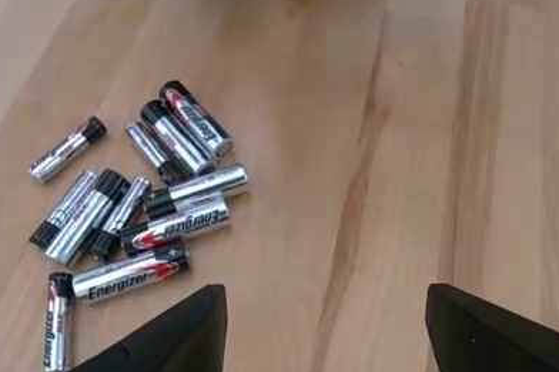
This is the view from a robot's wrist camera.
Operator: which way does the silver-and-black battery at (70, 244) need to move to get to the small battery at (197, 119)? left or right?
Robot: Right.
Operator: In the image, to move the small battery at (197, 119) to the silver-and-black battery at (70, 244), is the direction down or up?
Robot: Down.
